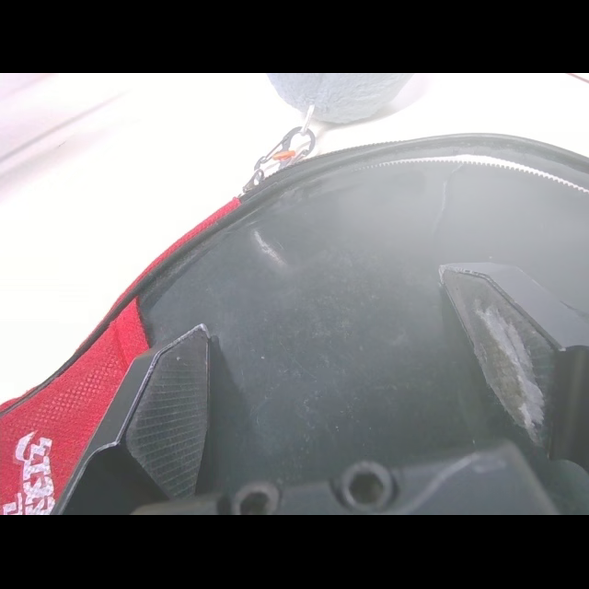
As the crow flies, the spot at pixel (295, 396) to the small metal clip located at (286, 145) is 11.8 cm.
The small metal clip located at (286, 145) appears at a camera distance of 16.5 cm.
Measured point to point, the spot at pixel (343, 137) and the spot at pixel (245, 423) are 13.1 cm apart.
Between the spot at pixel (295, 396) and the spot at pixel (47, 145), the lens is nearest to the spot at pixel (295, 396).
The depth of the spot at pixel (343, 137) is 16.3 cm.
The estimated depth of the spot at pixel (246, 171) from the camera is 16.0 cm.
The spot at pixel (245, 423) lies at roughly 9.2 cm from the camera.
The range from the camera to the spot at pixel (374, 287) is 10.6 cm.
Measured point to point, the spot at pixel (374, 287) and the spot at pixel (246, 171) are 8.7 cm apart.
